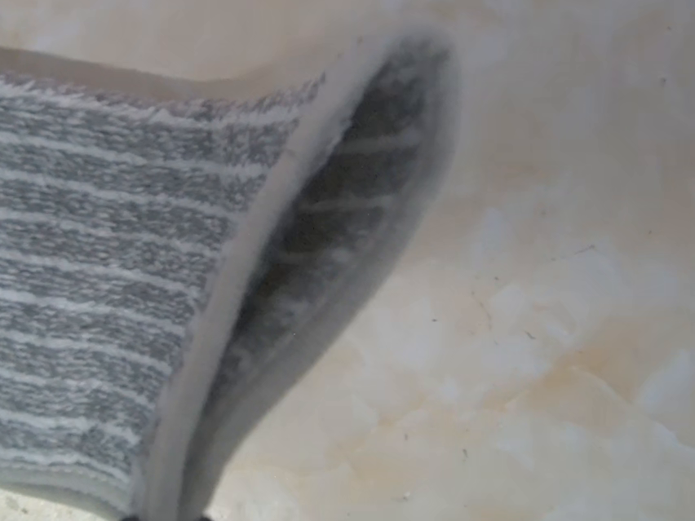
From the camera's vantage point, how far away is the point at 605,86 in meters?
0.216

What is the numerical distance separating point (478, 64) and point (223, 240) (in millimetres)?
104

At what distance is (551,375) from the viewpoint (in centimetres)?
22.6

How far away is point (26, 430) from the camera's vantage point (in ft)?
0.534

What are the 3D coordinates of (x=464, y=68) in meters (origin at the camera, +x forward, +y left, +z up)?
(0.200, -0.037, 0.062)

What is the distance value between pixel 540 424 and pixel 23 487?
182mm

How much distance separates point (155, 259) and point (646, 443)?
186mm

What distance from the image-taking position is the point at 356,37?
187 mm

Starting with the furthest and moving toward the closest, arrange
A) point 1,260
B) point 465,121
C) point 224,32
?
point 465,121, point 224,32, point 1,260

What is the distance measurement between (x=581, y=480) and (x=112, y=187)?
7.54 inches

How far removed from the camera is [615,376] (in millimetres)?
233

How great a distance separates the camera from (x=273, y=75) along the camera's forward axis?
0.590 ft

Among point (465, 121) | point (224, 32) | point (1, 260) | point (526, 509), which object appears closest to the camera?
point (1, 260)

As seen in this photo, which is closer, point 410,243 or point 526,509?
point 410,243

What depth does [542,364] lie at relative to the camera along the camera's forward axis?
0.737 ft

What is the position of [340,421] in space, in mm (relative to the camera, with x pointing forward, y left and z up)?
(205, 5, -52)

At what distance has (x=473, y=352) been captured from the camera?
0.216m

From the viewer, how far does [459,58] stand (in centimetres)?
19.9

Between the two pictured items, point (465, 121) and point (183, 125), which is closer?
point (183, 125)

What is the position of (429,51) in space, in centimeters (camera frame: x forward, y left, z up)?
(19.5, -2.6, 6.6)

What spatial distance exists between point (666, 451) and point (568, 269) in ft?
0.236

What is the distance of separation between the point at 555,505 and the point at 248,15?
195mm
